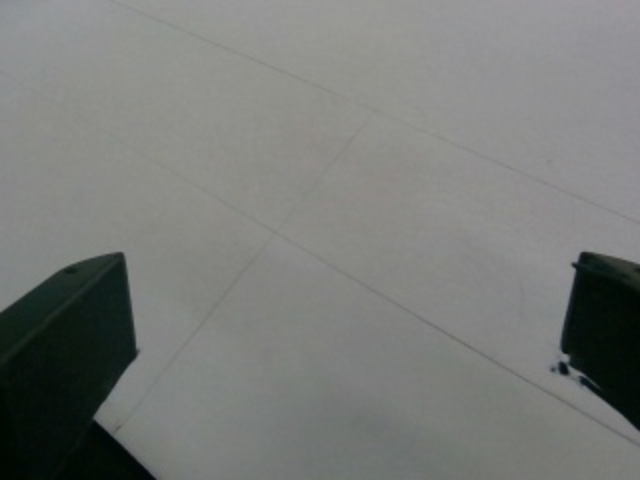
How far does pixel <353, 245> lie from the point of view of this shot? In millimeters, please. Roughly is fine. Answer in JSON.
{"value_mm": 204}

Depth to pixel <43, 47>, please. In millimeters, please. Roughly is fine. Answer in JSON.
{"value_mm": 290}

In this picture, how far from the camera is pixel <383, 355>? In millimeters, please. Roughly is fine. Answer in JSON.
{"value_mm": 179}

